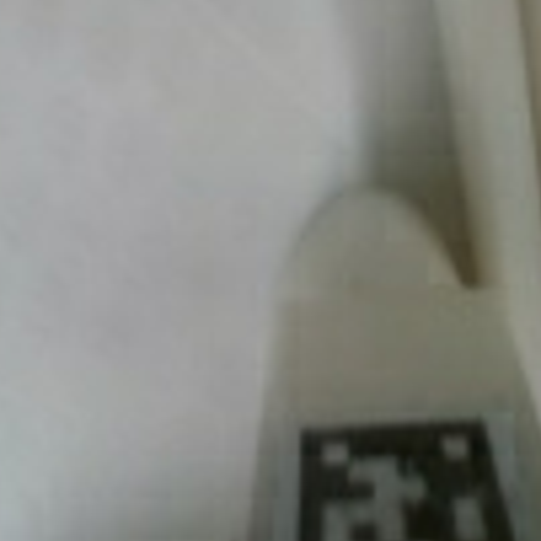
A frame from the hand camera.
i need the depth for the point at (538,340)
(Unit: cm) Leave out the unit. 11.4
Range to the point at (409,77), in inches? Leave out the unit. 5.3
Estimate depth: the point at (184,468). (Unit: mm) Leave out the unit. 145
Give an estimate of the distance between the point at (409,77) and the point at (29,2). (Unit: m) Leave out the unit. 0.059
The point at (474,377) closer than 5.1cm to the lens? No.
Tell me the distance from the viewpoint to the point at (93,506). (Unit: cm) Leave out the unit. 14.6
